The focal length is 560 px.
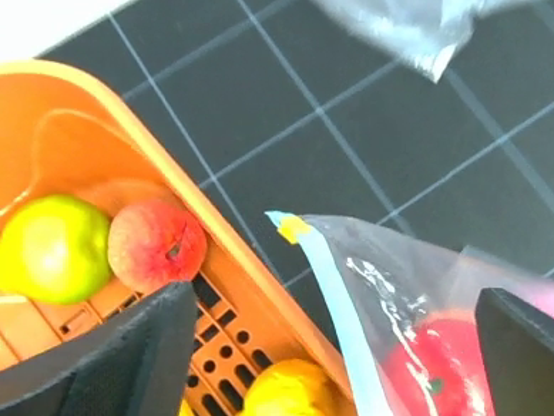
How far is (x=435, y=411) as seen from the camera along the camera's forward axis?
254 mm

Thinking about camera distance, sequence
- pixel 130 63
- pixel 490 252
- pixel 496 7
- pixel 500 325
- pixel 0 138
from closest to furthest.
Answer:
pixel 500 325
pixel 0 138
pixel 490 252
pixel 496 7
pixel 130 63

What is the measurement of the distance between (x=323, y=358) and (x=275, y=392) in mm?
95

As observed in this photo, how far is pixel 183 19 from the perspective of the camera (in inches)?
20.50

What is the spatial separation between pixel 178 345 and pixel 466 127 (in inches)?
14.74

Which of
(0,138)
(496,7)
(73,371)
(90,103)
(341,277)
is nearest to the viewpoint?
(73,371)

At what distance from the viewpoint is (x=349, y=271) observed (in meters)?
0.26

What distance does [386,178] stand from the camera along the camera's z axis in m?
0.45

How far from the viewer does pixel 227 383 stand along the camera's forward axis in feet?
1.33

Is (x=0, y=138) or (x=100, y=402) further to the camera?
(x=0, y=138)

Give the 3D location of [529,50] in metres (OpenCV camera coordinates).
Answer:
(0.215, -0.135, 0.458)

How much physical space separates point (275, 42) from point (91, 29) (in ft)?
0.55

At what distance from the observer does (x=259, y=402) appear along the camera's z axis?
0.34 meters

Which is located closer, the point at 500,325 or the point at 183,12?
the point at 500,325

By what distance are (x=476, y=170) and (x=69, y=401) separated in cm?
40.6

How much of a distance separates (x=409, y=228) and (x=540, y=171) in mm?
116

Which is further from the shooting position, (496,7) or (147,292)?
(496,7)

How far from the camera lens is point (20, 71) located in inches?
12.58

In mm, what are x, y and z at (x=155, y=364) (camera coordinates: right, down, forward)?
(-25, 32, 118)

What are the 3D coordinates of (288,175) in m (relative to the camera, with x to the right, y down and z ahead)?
(0.010, -0.026, 0.461)

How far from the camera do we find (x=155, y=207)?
0.38 metres

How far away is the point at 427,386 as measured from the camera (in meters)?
0.26

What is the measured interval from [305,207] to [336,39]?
154 mm
